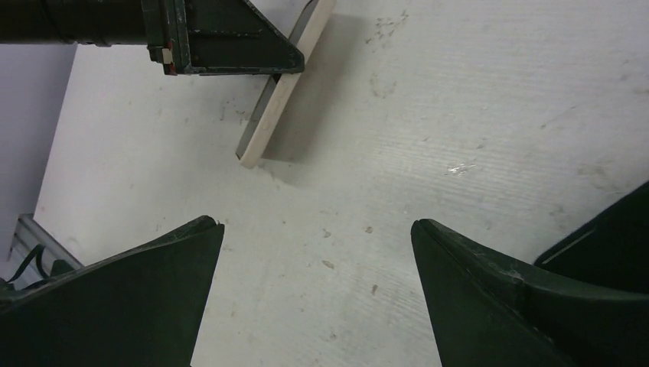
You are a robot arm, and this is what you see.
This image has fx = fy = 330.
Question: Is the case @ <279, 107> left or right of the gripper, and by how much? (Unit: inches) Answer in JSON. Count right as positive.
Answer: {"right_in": -1.1}

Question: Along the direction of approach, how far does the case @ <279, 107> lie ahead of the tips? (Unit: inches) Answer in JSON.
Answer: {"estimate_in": 4.5}

